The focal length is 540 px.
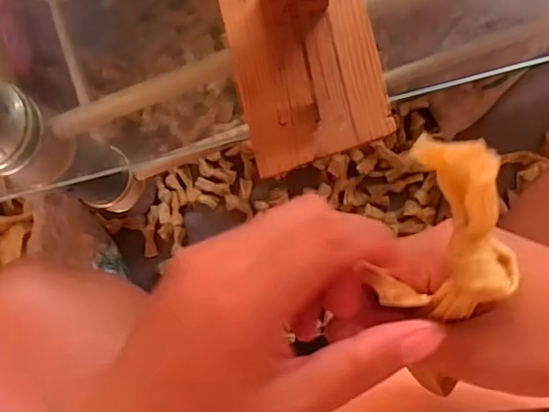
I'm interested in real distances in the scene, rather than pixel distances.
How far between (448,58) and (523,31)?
3.58 inches

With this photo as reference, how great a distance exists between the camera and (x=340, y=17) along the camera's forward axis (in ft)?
1.138

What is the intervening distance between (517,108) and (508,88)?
4.6 cm

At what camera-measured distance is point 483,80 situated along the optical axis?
2.512ft

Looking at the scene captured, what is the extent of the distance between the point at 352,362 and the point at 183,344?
0.061 metres

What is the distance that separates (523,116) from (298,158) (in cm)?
60.7

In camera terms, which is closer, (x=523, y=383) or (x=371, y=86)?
(x=523, y=383)

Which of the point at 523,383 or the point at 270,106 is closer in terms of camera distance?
the point at 523,383

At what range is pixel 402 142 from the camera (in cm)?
77.1

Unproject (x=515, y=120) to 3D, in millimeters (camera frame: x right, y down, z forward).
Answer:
(346, -121, 831)

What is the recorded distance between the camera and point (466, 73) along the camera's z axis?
0.759 meters

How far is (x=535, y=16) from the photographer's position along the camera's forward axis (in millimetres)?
706

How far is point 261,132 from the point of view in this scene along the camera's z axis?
342 millimetres

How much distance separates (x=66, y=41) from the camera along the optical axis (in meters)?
0.741

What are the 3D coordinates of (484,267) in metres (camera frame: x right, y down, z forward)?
(0.071, 0.022, 0.191)

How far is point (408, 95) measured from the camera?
0.778 metres

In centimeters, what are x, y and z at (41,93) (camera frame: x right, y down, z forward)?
(-38.9, -18.3, 87.0)

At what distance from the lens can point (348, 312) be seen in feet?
0.743

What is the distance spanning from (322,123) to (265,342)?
0.606 feet

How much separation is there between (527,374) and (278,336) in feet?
0.332
